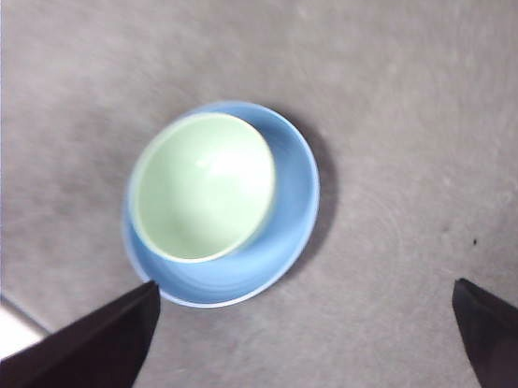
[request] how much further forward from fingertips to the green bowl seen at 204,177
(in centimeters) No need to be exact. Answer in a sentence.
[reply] Projected onto the approach axis, the distance from the fingertips to the green bowl seen at 204,177 comes to 29 centimeters.
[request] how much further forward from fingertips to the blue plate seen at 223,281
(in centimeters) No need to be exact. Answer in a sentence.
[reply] Projected onto the approach axis, the distance from the fingertips to the blue plate seen at 223,281 comes to 22 centimeters.
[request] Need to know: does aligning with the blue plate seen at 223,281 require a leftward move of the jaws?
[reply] Yes
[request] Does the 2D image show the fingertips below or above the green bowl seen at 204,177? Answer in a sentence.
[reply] In the 2D image, the fingertips are below the green bowl seen at 204,177.
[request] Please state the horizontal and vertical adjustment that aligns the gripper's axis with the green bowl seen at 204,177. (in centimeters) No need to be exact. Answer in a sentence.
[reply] To center the green bowl seen at 204,177 on the tool axis, the gripper moves 10 centimeters left and 6 centimeters down.
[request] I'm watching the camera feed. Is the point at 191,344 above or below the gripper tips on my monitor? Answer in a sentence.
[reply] The point at 191,344 appears below the gripper tips in the photo.
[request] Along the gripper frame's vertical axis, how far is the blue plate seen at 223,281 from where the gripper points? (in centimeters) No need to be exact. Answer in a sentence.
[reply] For the arm to point straight at the blue plate seen at 223,281, its up/down shift in the gripper's own frame is 14 centimeters down.
